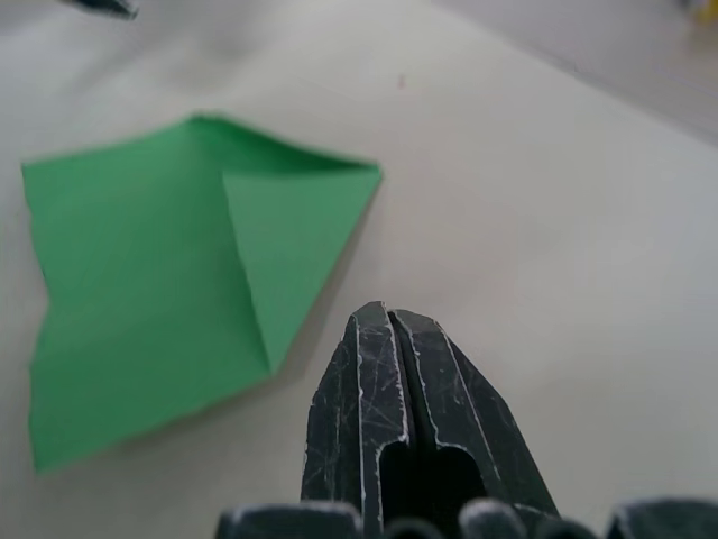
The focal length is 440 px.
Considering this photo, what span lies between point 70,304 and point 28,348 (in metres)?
0.028

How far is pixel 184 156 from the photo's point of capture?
0.211m

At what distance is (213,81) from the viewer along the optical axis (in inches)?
9.30

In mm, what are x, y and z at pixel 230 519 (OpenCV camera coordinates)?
(-13, 26, 45)

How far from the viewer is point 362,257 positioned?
0.178m

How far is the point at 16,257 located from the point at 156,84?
0.373 ft

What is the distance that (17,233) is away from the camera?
7.91 inches

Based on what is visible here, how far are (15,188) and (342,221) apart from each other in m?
0.166

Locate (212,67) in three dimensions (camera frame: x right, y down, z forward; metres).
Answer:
(-0.081, -0.110, 0.242)

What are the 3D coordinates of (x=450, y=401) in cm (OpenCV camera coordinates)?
(1.3, 1.9, 6.3)

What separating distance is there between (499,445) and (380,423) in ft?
0.053

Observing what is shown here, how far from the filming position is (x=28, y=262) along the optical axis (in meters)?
0.194

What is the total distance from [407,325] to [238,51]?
0.228m

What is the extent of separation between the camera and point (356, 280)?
173mm

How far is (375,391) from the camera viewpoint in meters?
0.064

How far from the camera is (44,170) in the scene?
214mm

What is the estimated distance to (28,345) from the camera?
0.585 ft
